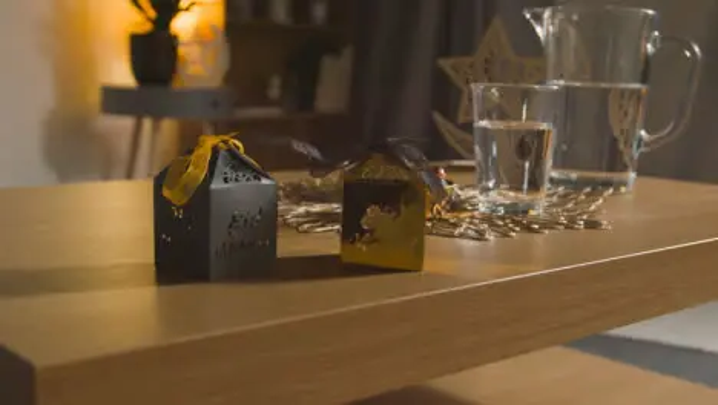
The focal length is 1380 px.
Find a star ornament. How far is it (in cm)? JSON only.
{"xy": [490, 66], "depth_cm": 177.4}
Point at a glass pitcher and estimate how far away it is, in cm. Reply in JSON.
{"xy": [606, 89], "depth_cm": 152.4}
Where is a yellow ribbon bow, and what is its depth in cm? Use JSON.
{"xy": [195, 167], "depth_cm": 105.9}
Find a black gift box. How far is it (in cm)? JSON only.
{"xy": [217, 218], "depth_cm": 105.2}
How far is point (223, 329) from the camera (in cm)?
94.9
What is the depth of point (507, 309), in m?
1.075
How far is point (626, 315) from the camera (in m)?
1.164
